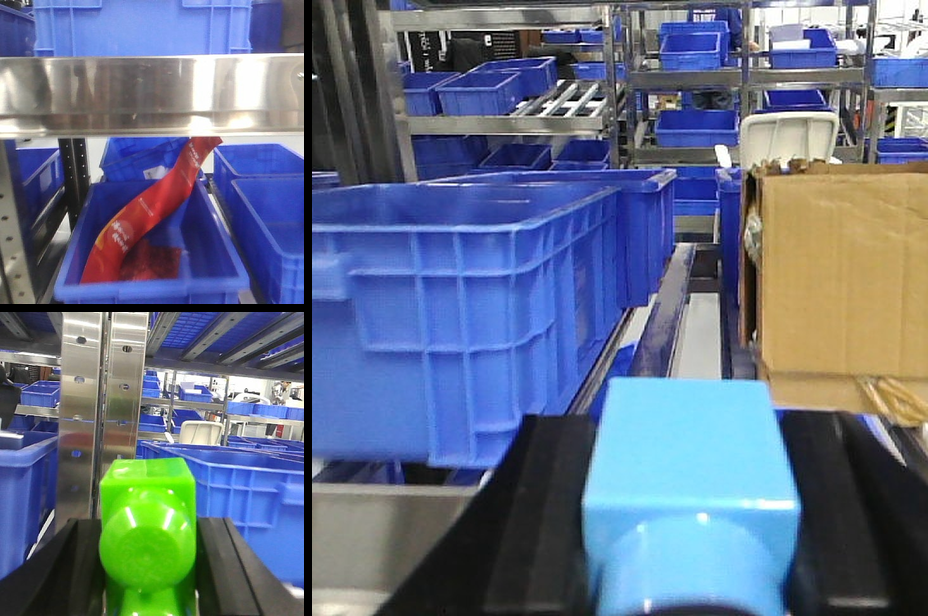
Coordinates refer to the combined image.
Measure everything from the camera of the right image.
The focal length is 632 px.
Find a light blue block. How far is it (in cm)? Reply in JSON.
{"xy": [691, 494], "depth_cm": 8.6}
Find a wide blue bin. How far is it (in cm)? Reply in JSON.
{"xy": [439, 309], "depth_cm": 39.9}
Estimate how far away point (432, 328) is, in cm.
40.2
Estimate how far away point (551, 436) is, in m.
0.102
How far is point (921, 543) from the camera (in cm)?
7.6
